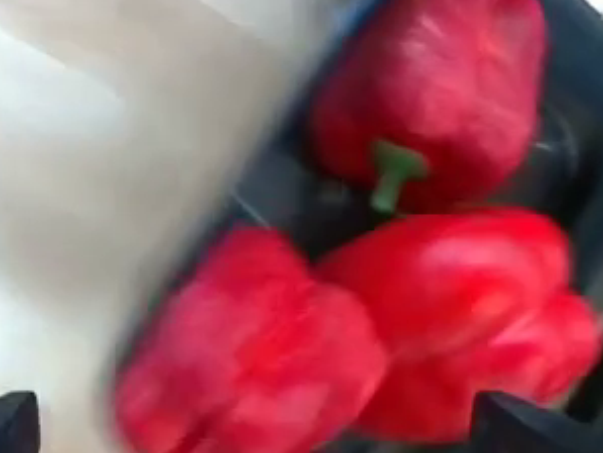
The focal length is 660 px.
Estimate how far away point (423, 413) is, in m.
0.215
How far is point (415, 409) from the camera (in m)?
0.215
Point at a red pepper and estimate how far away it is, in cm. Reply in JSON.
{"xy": [429, 89], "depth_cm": 19.5}
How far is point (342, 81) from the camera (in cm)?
21.3
